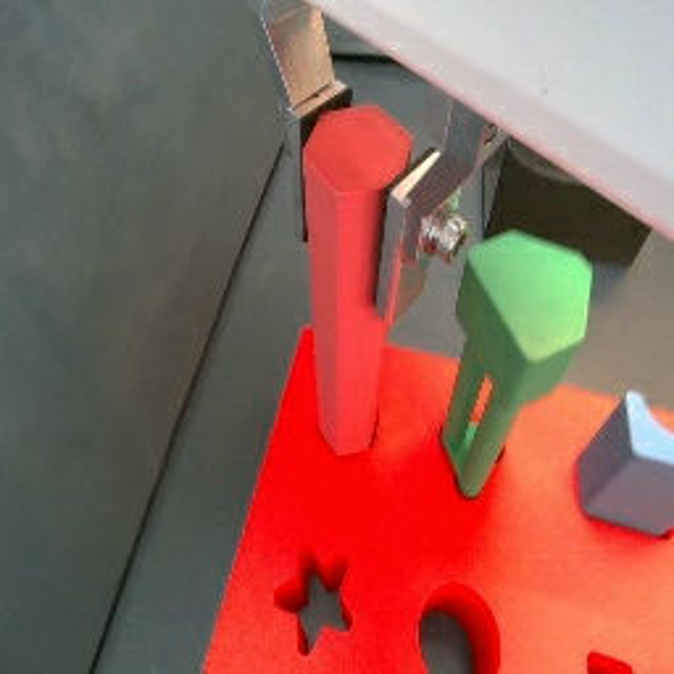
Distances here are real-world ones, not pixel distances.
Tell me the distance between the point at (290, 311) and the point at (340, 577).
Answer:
16.9 centimetres.
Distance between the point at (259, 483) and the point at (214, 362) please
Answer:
11.8 centimetres.
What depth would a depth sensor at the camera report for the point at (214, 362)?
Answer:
31.6 centimetres.
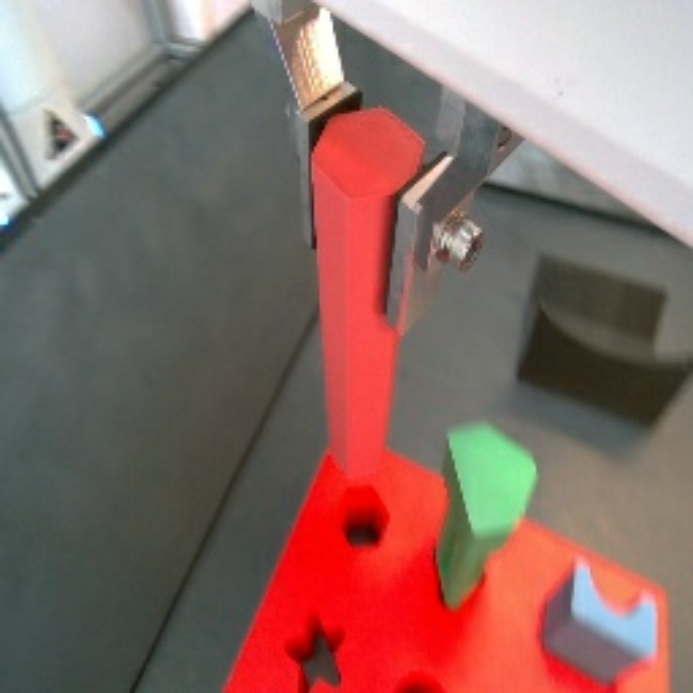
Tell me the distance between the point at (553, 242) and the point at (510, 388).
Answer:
18.2 centimetres.
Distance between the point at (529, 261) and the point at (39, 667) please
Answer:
51.6 centimetres.
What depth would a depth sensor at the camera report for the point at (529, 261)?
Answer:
48.7 centimetres.
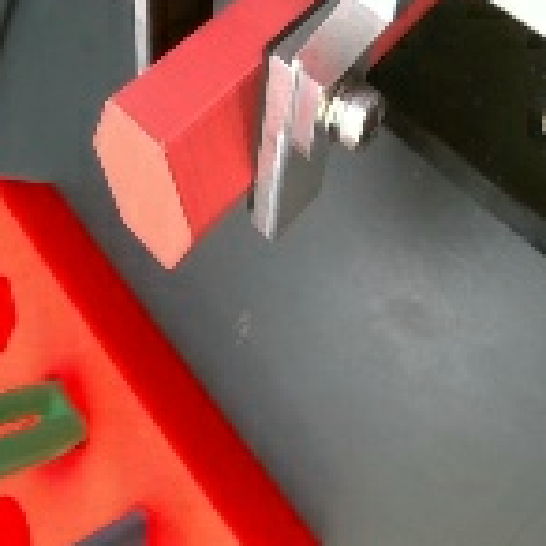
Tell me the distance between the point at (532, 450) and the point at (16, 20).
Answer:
34.9 centimetres.
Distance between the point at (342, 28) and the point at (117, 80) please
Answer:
24.9 centimetres.
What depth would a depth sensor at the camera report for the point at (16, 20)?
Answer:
37.1 centimetres.
